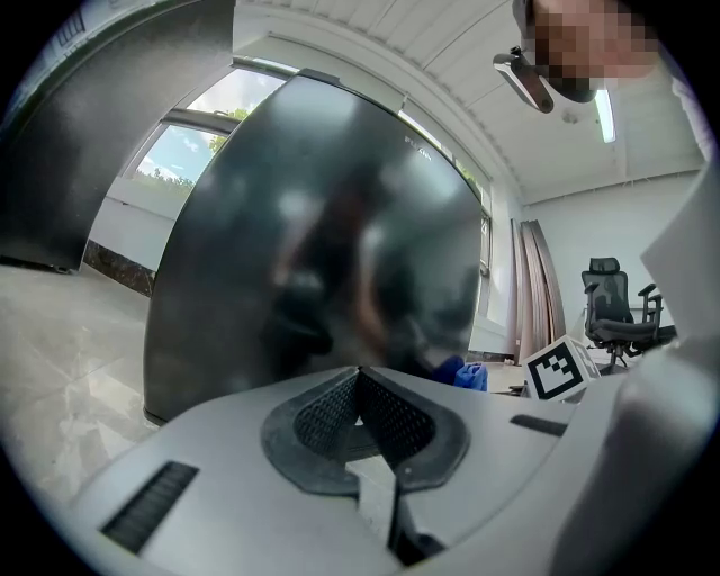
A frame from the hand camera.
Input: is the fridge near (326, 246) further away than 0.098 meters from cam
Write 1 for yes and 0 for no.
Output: 1
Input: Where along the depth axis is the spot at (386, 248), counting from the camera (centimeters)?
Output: The camera is 18.1 centimeters from the spot at (386, 248).
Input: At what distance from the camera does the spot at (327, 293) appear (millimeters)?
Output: The camera is 155 millimeters from the spot at (327, 293).
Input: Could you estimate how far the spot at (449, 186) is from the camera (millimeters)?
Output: I'd say 234 millimeters.
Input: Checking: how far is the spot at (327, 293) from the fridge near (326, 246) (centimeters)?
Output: approx 4.3 centimeters
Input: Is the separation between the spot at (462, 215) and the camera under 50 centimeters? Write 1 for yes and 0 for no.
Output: 1
